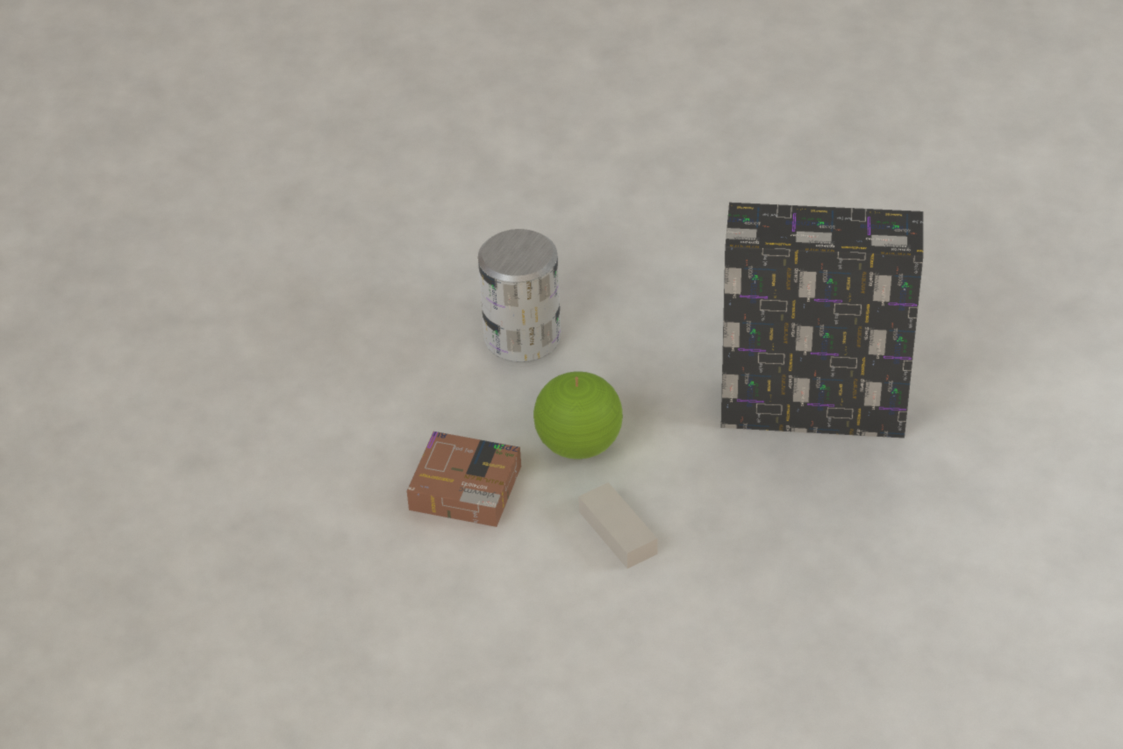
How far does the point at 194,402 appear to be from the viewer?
215.5 centimetres

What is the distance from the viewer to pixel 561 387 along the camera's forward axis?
205.0cm

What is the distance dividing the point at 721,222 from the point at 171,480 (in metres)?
0.618

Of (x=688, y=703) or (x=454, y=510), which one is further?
(x=454, y=510)

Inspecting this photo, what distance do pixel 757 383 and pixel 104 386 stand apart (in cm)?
61.9

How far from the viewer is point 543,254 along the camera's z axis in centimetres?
212.2

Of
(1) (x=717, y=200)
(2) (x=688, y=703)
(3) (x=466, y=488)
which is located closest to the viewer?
(2) (x=688, y=703)

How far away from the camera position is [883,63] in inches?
98.25

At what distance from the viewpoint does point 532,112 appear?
2454 mm

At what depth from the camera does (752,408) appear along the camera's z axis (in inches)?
82.10

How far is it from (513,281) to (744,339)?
8.88 inches

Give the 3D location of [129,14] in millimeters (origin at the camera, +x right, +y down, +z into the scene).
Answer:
(-491, -409, 2607)

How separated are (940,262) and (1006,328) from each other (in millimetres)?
109

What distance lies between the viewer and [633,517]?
2006mm

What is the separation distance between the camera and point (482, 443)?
206.7 cm

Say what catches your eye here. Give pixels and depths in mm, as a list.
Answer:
- can (519, 295): 2114 mm

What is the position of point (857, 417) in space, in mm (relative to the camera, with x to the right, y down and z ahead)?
(268, 39, 2079)
